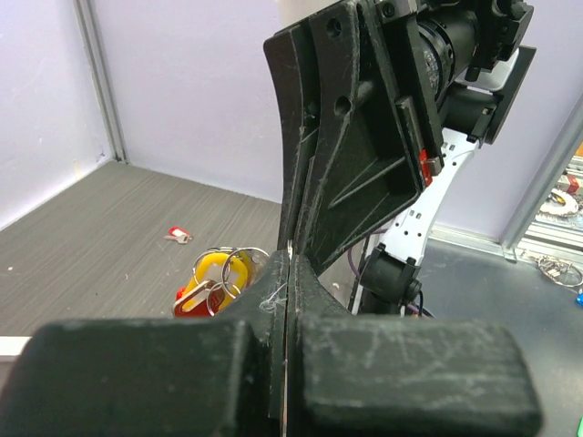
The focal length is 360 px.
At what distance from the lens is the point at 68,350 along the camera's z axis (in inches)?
1.32

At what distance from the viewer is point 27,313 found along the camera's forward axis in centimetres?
56.8

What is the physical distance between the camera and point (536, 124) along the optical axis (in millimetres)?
646

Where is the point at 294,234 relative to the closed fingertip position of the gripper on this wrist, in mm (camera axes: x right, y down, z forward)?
(4, -10, 15)

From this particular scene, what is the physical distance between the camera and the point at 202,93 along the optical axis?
81.6cm

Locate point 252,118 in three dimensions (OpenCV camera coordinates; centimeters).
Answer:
(-8.9, -23.2, 81.4)

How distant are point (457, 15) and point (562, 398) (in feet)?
1.893

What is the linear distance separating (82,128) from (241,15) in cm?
48.8

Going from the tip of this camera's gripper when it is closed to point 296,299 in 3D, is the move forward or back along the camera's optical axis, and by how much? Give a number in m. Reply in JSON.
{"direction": "back", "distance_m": 0.055}

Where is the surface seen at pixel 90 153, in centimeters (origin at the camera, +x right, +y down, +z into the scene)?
(-51.9, -17.3, 91.5)

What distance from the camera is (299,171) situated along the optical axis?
0.550 feet

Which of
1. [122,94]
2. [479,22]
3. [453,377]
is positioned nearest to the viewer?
[453,377]

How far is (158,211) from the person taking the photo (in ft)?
2.626

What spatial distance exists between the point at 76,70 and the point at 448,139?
32.17 inches

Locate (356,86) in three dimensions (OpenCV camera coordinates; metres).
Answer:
(0.028, -0.057, 0.151)

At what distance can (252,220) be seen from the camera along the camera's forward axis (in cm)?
80.0

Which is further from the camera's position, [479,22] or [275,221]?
[275,221]

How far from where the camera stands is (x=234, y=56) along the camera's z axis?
74.6 centimetres

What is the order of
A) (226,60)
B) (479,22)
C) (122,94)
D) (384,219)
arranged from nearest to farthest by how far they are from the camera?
(384,219) → (479,22) → (226,60) → (122,94)

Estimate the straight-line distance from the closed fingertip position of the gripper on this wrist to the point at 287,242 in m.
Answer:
0.015

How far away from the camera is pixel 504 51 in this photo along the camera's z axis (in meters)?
0.248

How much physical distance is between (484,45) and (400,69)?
4.69 inches

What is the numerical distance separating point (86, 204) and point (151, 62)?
35.6 centimetres

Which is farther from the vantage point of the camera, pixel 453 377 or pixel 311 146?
pixel 311 146

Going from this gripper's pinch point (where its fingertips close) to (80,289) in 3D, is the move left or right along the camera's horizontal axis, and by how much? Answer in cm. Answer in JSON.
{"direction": "left", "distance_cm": 36.5}

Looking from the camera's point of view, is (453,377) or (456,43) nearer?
(453,377)

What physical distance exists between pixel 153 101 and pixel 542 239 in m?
0.977
